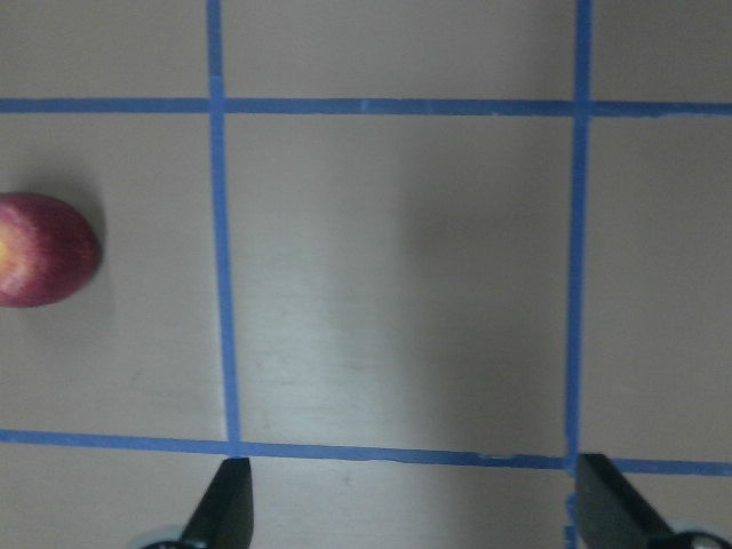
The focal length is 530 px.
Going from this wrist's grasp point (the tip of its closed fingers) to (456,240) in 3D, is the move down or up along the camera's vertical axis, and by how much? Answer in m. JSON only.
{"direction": "up", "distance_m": 0.082}

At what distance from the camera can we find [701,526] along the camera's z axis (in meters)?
0.370

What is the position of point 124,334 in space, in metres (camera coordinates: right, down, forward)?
(-0.175, 0.041, 0.379)

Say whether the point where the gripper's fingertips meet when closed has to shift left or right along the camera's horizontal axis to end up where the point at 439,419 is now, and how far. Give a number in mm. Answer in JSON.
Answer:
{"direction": "right", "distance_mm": 37}

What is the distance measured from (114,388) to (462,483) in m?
0.260

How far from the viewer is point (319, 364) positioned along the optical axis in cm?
37.3

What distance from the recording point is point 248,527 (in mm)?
142

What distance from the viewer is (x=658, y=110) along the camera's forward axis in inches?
13.23

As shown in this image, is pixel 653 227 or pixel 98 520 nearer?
pixel 653 227

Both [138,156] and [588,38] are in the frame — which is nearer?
[588,38]

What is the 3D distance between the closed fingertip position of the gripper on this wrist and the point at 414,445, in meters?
0.226

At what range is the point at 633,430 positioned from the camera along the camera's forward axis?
0.365 metres

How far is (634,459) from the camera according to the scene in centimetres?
36.7

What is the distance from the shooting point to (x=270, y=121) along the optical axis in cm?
35.3

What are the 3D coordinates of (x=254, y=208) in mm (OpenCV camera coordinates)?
(-78, -46, 362)

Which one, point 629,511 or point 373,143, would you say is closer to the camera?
point 629,511

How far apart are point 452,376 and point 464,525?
0.111 metres

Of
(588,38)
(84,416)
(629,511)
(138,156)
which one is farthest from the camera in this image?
(84,416)

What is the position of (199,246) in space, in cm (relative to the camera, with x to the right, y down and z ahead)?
(-11.7, -2.1, 36.7)

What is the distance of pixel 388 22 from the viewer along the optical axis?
34.0 centimetres

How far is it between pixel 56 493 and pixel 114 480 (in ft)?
0.157

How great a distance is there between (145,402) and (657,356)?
1.178ft

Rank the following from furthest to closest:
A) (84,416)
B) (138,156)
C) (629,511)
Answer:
(84,416) → (138,156) → (629,511)

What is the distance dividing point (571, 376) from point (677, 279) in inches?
3.71

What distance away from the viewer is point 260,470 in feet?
1.268

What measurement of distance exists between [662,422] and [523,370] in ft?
0.334

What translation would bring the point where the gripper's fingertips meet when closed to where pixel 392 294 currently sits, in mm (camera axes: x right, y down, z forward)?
(4, -45, 203)
